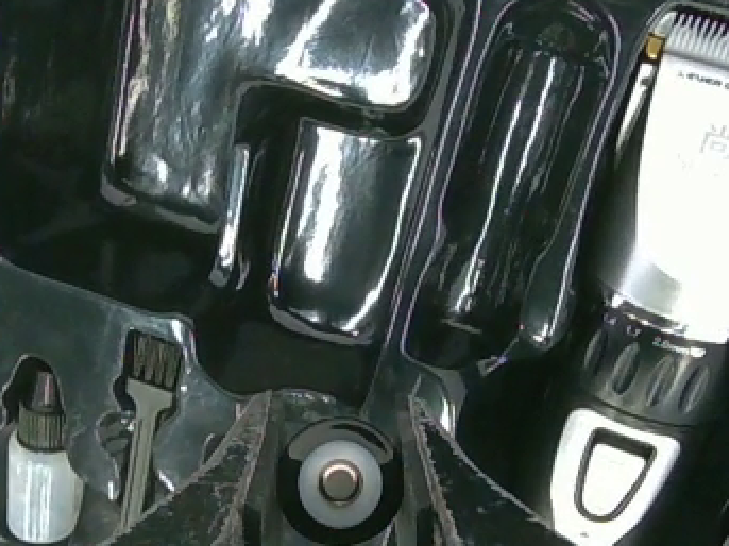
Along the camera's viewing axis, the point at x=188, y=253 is 22 centimeters out.
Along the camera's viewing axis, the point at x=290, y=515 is 13 centimeters out.
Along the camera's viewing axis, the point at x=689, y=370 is 17 centimeters out.
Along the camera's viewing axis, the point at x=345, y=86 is 21 centimeters out.
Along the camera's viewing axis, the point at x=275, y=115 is 21 centimeters out.
